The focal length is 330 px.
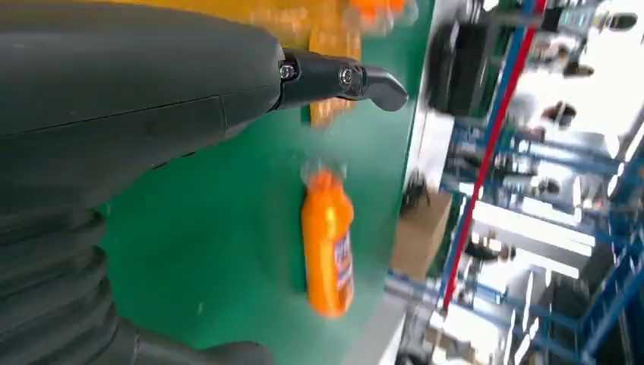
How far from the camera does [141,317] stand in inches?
11.73

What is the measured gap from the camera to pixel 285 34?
332 mm

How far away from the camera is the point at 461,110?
883mm

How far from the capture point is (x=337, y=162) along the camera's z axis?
0.53 metres

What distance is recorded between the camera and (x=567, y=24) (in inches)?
108.89

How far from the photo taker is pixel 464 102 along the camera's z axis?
34.26 inches

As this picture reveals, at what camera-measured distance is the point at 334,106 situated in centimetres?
45.6

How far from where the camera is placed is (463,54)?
82.3 centimetres
